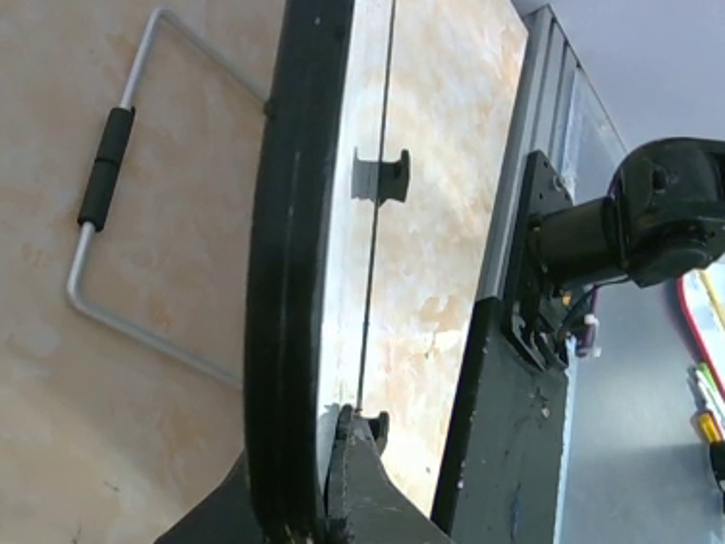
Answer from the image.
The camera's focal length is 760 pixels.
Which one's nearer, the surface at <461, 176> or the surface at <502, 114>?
That would be the surface at <461, 176>.
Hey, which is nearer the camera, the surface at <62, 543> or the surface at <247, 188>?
Looks like the surface at <62, 543>.
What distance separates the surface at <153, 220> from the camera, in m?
0.305 meters, roughly.
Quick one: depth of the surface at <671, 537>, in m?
Roughly 0.709 meters.
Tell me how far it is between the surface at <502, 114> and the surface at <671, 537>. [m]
0.422 meters or so.
